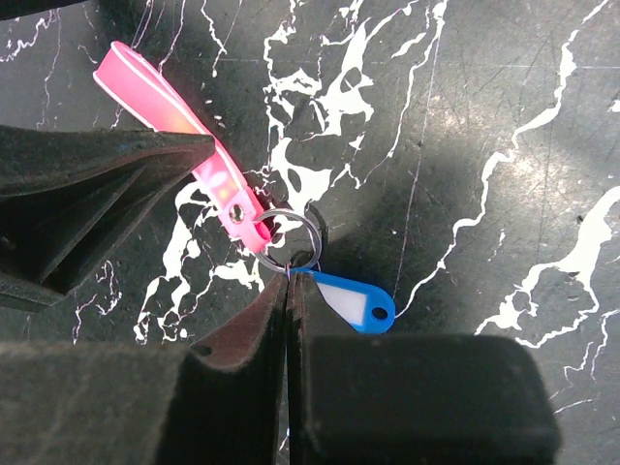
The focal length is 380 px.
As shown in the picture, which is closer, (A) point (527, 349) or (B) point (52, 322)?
(A) point (527, 349)

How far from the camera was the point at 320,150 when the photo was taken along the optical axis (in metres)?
0.147

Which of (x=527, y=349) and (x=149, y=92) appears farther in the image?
(x=149, y=92)

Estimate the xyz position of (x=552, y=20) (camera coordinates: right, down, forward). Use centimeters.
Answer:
(7.5, -6.6, 11.6)

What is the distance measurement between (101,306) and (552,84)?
8.72 inches

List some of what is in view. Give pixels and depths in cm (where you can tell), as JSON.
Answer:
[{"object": "blue key", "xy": [358, 303], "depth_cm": 14.7}, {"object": "metal keyring", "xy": [315, 233]}]

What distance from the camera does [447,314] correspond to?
142mm

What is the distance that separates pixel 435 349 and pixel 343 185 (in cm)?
11.7

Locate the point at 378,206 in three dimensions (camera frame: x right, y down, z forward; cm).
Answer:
(2.5, -1.1, 14.4)

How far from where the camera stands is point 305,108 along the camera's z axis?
0.481 ft

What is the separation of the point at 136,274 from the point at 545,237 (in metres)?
0.178

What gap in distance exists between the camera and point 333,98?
0.467ft

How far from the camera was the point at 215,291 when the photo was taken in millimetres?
174

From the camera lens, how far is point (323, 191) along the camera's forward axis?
150 millimetres

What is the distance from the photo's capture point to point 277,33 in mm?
145

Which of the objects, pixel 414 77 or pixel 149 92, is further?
pixel 149 92

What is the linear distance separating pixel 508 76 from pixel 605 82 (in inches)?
1.08

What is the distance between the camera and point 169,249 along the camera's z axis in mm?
179
